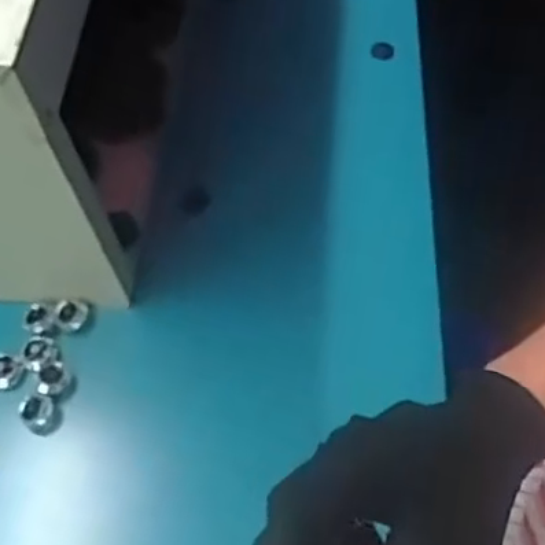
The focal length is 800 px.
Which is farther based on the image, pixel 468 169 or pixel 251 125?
pixel 468 169

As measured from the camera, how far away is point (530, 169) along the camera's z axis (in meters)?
2.339

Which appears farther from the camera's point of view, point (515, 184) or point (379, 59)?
point (515, 184)

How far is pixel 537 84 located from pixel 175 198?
1719 mm

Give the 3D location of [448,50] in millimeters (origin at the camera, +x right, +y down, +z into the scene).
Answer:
(460, -583, 2056)

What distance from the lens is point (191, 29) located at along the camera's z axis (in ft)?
2.462

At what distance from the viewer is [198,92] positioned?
71.8 centimetres

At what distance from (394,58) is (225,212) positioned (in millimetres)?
225

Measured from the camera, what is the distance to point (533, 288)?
245.6 centimetres

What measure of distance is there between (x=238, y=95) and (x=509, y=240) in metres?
1.915

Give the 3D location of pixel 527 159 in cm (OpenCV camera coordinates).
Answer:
(74.6, -33.0, 230.8)

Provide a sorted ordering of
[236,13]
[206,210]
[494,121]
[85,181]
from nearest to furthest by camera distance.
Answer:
[85,181]
[206,210]
[236,13]
[494,121]

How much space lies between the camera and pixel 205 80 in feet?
2.392

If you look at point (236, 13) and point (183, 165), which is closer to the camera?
point (183, 165)

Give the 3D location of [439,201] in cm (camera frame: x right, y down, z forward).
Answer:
(50.8, -21.8, 240.8)

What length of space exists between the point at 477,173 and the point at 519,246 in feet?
1.043

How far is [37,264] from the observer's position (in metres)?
0.618

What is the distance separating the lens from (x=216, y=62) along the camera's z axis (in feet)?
2.433

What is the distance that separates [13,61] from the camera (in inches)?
15.26

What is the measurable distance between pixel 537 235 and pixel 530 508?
7.121 ft

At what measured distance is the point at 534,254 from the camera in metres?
2.496

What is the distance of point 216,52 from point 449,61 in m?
1.483

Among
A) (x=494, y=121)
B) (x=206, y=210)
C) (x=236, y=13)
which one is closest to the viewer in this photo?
(x=206, y=210)
